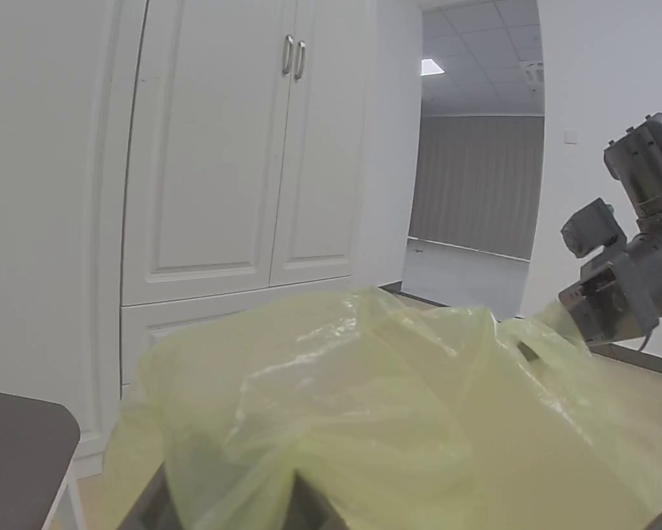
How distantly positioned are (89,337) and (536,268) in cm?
247.8

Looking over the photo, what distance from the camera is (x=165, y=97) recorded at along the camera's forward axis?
53.4 centimetres

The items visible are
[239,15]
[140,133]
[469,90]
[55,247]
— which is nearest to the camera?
[55,247]

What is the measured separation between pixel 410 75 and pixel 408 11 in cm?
52.1

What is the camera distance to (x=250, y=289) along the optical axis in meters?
0.827

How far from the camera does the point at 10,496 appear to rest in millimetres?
155

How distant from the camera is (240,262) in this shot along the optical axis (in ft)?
2.573

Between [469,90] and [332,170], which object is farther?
[469,90]

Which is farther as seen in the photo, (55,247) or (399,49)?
(399,49)

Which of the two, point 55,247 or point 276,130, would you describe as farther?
point 276,130

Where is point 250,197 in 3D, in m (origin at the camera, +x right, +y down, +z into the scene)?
(-0.185, -0.158, 0.761)

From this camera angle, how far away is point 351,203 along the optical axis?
3.591ft

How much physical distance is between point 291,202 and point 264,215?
9.9 cm

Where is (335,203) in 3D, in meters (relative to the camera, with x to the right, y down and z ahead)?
(0.018, -0.188, 1.027)

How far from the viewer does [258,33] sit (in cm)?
66.3

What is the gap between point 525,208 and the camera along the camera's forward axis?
5.445 m

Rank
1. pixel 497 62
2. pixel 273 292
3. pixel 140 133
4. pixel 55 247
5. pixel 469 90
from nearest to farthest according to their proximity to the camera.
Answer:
pixel 55 247, pixel 140 133, pixel 273 292, pixel 497 62, pixel 469 90

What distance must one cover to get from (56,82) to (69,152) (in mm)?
123

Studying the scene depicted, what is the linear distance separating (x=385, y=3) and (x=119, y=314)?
8.187 feet

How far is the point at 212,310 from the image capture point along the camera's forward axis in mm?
743

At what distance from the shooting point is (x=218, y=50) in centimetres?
59.5

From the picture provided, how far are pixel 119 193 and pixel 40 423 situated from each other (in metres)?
0.413

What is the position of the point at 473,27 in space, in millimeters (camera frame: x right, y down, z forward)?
(1751, -2534, 3216)
